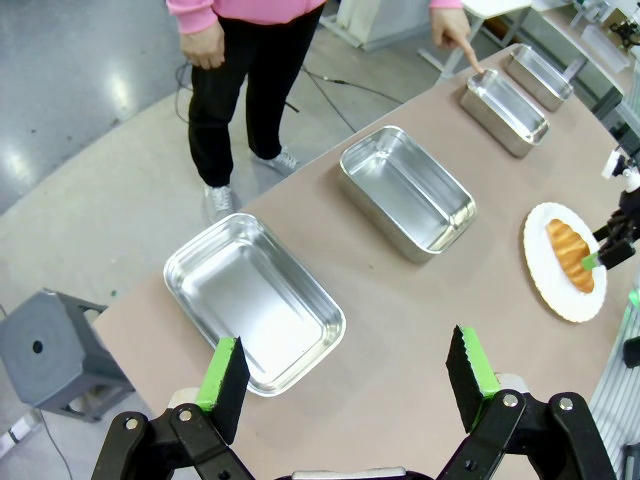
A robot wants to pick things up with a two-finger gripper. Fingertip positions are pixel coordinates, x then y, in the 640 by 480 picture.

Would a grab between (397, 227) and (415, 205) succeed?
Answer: No

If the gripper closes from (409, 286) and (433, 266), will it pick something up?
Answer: No

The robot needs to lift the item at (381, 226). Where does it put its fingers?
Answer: [[360, 230], [398, 217]]

